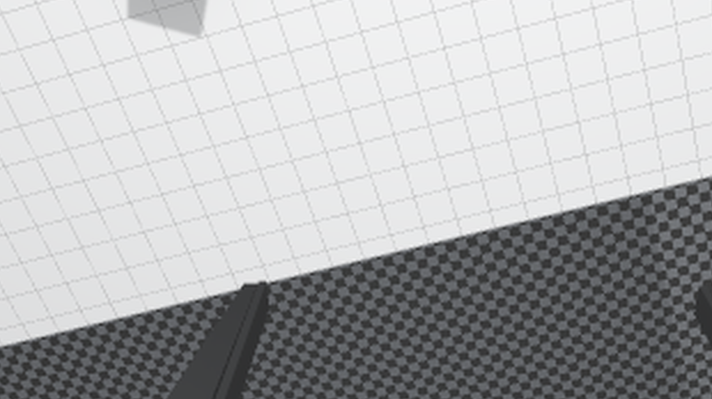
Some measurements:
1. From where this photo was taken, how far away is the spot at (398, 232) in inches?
~14.4 in
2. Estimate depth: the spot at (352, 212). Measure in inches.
~14.4 in
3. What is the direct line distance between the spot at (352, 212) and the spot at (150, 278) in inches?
~4.4 in
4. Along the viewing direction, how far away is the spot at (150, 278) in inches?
~15.5 in
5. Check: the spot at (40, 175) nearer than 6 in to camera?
no
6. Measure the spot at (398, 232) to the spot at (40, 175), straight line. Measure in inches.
~7.0 in
